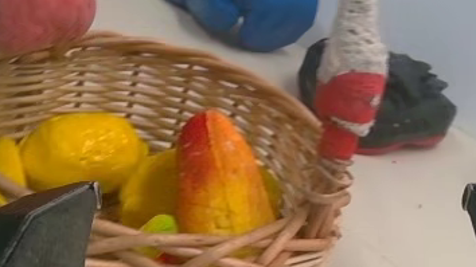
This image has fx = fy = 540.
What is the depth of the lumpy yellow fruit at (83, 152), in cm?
30.4
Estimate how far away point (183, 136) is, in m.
0.279
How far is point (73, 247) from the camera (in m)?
0.088
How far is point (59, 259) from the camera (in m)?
0.081
